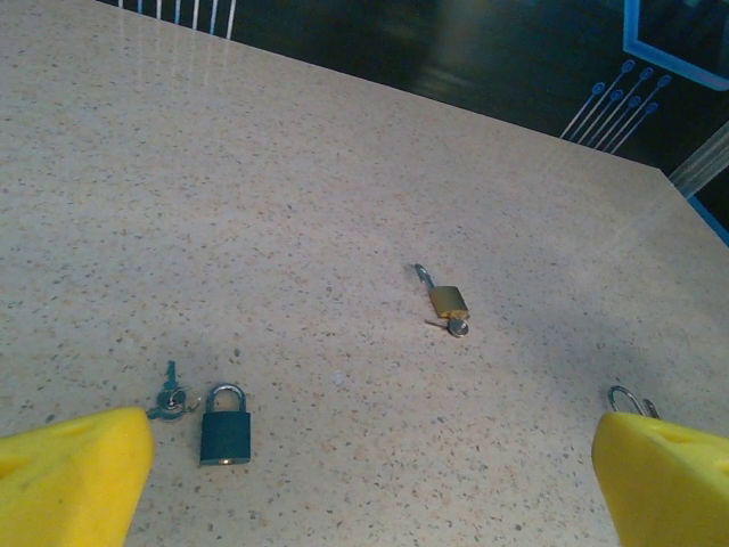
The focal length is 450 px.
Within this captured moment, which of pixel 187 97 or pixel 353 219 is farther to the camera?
pixel 187 97

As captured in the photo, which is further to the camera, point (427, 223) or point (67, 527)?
point (427, 223)

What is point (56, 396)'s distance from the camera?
21.7cm

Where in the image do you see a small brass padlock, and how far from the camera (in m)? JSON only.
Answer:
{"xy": [448, 301], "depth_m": 0.347}

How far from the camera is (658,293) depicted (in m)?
0.496

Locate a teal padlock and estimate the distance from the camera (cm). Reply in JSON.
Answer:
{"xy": [226, 424], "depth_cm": 22.8}

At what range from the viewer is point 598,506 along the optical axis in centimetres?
28.9

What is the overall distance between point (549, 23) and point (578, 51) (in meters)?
0.066

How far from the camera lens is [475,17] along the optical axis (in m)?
0.533

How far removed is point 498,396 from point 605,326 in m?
0.170

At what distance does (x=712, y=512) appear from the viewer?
6.3cm

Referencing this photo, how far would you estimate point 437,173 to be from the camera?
484 millimetres

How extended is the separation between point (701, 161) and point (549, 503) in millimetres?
737

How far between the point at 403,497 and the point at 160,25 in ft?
1.679

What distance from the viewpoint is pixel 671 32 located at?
585 mm

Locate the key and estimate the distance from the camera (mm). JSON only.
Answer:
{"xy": [169, 399], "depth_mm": 232}

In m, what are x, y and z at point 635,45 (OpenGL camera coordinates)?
(0.364, 0.306, -0.590)

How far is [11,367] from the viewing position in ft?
0.715

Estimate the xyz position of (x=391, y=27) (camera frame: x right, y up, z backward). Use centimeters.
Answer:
(3.2, 29.3, -52.7)

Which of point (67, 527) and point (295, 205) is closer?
point (67, 527)
